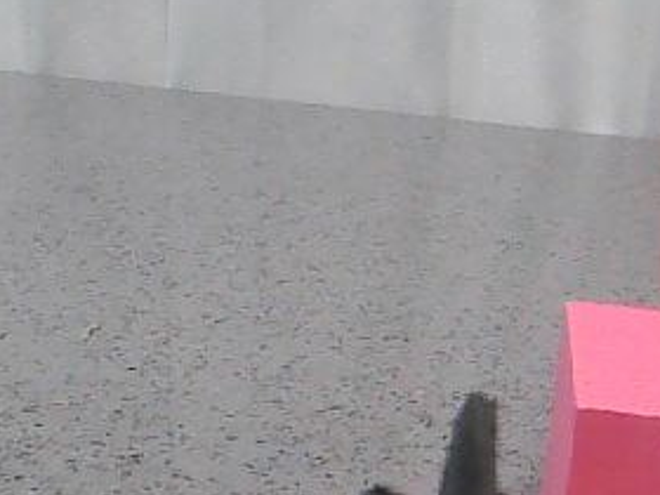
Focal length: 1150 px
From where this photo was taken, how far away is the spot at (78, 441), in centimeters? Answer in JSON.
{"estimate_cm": 33.0}

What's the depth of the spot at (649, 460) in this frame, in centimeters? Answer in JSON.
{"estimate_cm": 23.2}

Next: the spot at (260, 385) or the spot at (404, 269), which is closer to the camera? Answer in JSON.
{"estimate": "spot at (260, 385)"}

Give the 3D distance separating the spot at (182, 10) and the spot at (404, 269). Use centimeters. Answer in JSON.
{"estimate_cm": 34.9}

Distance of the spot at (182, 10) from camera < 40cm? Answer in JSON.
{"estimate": false}

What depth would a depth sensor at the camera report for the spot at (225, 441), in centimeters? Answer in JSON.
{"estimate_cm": 33.1}

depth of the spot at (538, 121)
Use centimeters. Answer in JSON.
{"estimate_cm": 75.6}

